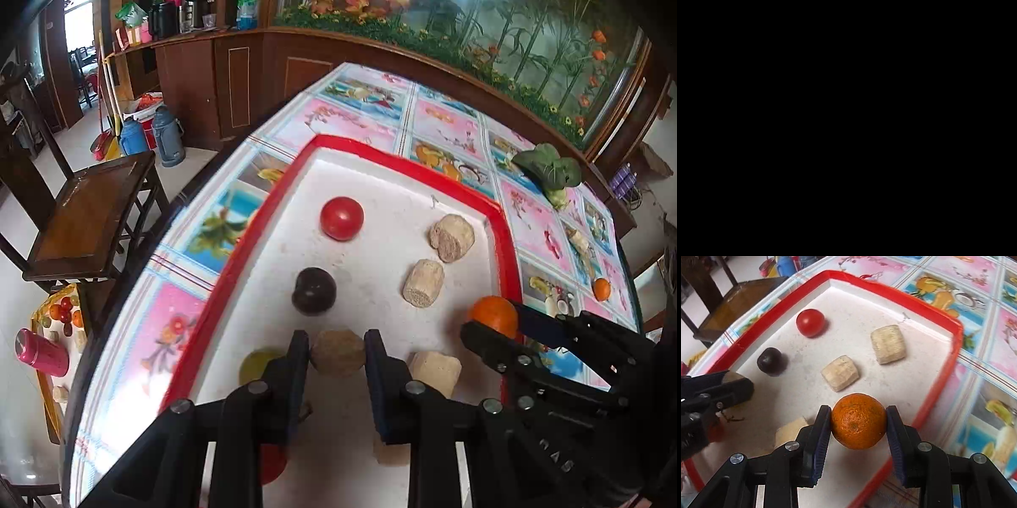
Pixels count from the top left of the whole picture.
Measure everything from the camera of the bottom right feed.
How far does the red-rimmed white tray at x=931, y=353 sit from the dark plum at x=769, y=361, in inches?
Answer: 6.4 in
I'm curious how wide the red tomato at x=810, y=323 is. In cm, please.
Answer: 3.2 cm
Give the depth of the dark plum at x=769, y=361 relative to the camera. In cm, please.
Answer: 17.2 cm
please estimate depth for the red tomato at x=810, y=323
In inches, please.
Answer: 7.5 in
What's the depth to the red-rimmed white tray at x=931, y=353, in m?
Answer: 0.183 m
